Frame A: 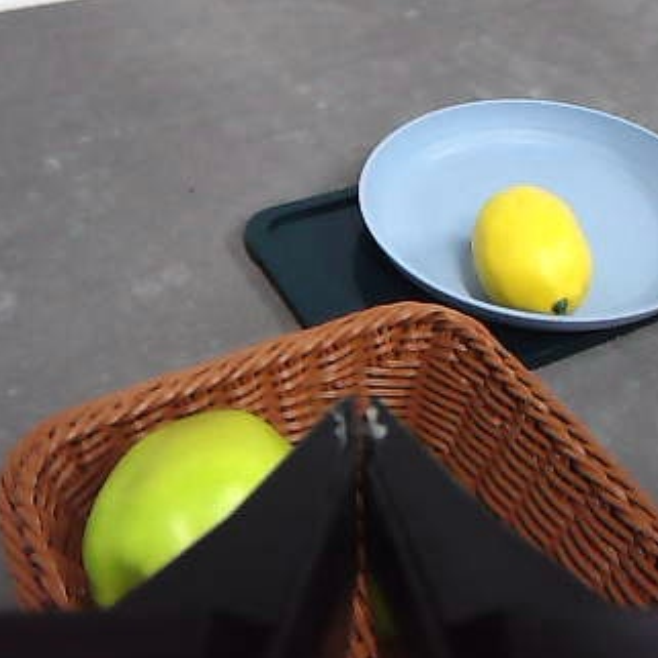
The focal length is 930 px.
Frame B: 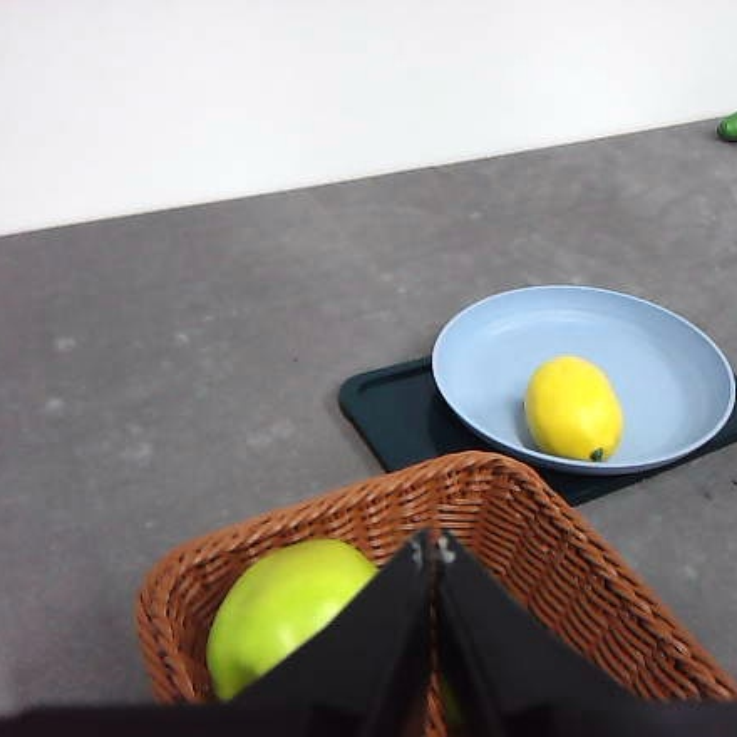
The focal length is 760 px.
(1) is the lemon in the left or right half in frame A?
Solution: right
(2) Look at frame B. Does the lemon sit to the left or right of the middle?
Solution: right
